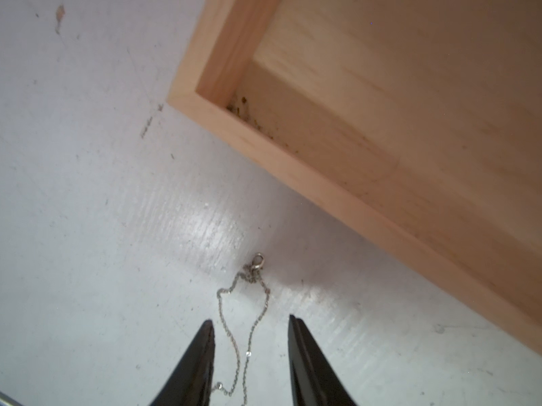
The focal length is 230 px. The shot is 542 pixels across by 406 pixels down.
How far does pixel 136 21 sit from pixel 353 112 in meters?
0.098

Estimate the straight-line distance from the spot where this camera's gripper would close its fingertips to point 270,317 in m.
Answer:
0.029

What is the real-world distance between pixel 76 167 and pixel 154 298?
0.254 ft

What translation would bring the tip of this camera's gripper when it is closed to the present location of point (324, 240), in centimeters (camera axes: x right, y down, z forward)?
(3.2, -3.4, 1.6)

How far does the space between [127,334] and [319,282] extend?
0.389 feet

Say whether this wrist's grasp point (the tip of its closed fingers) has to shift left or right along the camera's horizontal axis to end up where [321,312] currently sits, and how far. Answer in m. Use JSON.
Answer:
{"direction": "right", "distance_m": 0.032}

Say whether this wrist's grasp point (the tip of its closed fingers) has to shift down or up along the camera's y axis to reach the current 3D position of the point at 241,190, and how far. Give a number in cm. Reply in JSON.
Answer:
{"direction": "up", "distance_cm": 5.6}

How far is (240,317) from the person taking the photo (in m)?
0.124

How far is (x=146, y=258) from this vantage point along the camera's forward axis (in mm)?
119

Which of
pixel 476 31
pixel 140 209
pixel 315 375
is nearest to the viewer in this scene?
pixel 315 375

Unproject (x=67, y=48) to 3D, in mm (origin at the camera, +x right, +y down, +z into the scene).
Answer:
(-94, -66, 97)

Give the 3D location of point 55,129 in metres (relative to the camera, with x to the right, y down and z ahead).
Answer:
(-0.108, -0.035, 0.106)

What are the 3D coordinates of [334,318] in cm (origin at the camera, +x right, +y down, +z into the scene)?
(3.2, 5.6, 12.1)

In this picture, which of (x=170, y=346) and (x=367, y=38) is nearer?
(x=367, y=38)

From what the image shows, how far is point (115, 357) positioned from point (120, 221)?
0.087 m

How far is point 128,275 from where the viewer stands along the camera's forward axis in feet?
0.402

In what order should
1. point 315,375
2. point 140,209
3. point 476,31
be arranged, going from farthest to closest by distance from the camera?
point 140,209 → point 476,31 → point 315,375

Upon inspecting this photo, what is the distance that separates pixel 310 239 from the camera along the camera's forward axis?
111 mm

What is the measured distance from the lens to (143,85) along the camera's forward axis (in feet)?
0.325

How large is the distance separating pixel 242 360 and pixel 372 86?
14.5 cm

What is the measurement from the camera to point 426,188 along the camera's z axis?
10.0 cm

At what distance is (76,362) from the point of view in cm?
14.0

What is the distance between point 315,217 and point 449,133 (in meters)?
0.060

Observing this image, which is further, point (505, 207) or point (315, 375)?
point (505, 207)

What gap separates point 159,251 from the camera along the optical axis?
11.8 centimetres

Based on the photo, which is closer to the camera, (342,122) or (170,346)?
(342,122)

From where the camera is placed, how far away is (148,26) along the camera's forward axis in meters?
0.093
